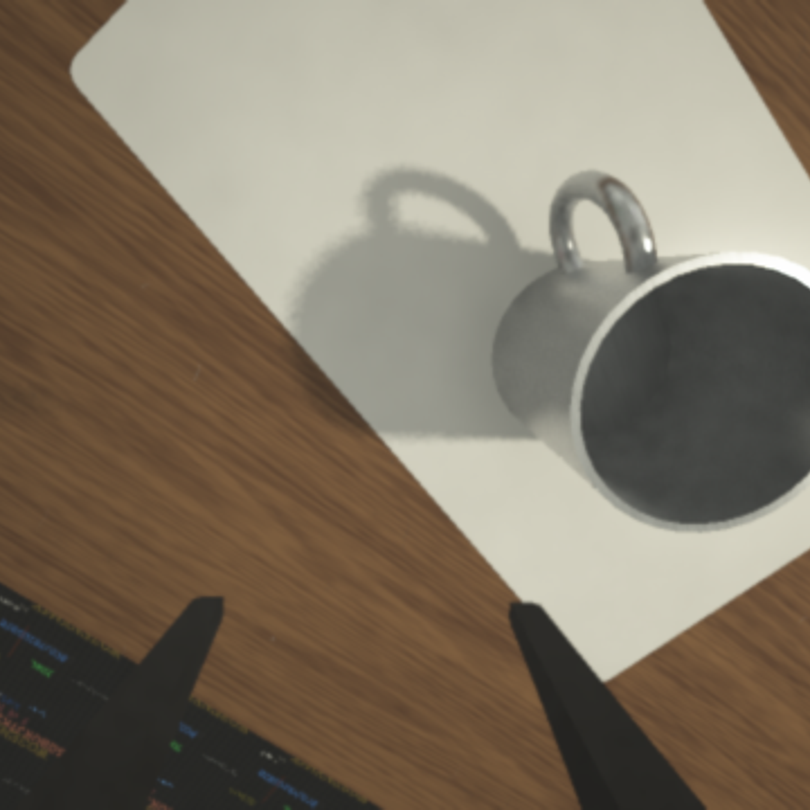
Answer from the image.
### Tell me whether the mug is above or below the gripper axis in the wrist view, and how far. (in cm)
Up by 3.0 cm

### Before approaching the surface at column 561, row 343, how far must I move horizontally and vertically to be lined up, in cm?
Right by 6.7 cm and up by 5.0 cm

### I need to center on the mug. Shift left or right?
Right

